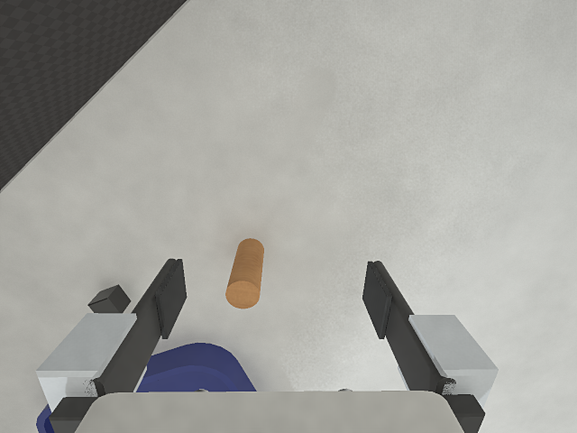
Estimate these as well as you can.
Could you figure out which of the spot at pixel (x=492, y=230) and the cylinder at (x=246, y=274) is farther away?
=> spot at pixel (x=492, y=230)
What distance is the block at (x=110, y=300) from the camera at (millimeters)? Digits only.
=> 245
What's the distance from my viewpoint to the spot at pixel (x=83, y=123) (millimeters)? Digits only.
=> 208
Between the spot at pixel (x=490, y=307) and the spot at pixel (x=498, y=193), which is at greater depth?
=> spot at pixel (x=490, y=307)
